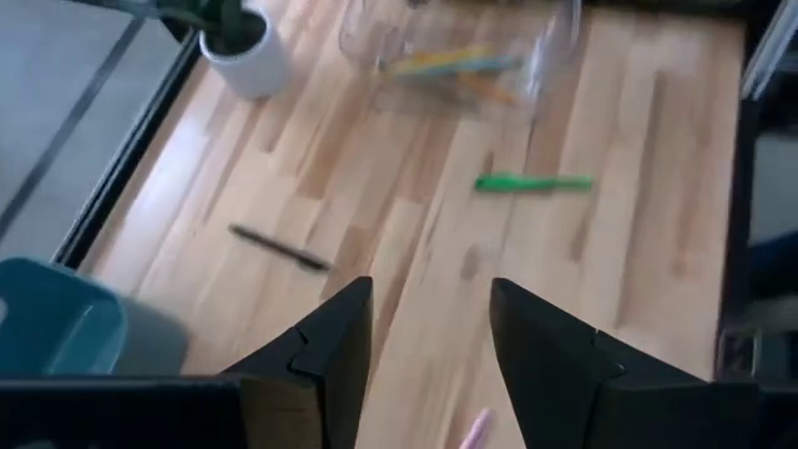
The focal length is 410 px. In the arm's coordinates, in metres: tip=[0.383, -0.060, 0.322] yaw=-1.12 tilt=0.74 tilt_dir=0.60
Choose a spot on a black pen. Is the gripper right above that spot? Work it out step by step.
Black pen: at (308, 261)
Spot straight below the gripper: (454, 364)
Error right in the image ≈ -0.164 m
Error up in the image ≈ 0.115 m
Image right, in the arm's axes = (cos(yaw), sin(yaw)) = (cos(-1.12), sin(-1.12)) = (0.436, -0.900)
Image up, in the arm's axes = (-sin(yaw), cos(yaw)) = (0.900, 0.436)
Move = error right × image right + error up × image up = -0.164 × (0.436, -0.900) + 0.115 × (0.900, 0.436) = (0.032, 0.198) m
Goal = tip + move = (0.383, -0.060) + (0.032, 0.198) = (0.415, 0.138) m
Length of the move = √(0.032² + 0.198²) = 0.201 m
Lined up (within 0.02 m)? 0.201 ≥ 0.02, so no
